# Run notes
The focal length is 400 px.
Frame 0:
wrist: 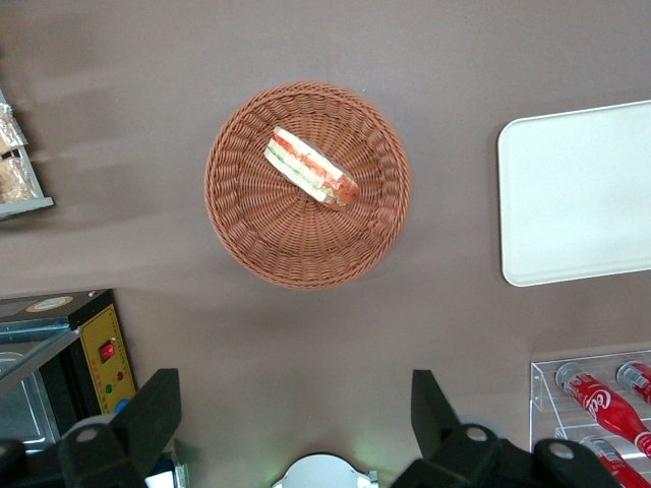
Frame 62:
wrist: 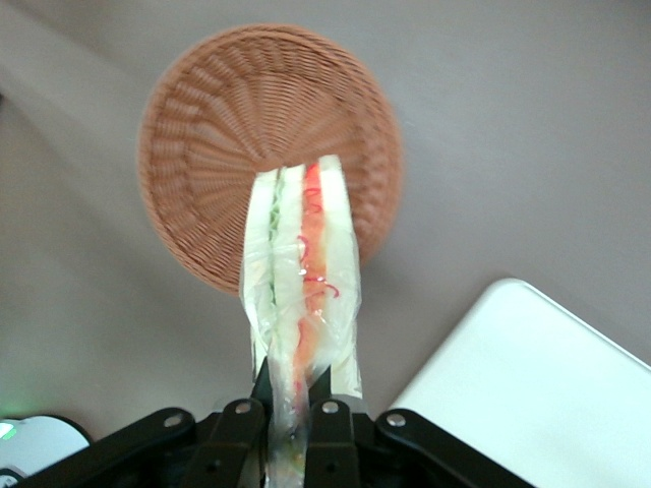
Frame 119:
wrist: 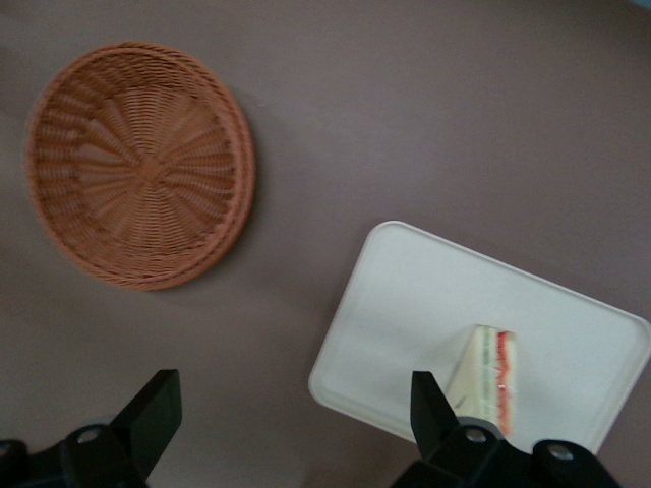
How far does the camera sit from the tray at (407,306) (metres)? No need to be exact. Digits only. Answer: 0.51
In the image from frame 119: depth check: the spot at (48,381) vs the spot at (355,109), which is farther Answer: spot at (48,381)
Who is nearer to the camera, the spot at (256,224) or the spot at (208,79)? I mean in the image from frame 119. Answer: spot at (208,79)
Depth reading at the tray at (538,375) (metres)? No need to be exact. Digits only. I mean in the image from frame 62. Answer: 0.49
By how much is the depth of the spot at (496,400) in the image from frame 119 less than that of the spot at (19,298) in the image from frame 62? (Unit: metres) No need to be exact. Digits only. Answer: 0.08
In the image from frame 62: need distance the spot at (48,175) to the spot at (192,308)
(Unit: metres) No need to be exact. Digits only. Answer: 0.26
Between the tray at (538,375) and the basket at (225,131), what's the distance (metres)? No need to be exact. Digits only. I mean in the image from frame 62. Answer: 0.48
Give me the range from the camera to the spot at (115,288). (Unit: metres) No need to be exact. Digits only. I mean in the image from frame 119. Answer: 0.55
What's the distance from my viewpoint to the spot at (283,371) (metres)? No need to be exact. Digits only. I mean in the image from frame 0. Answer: 0.69
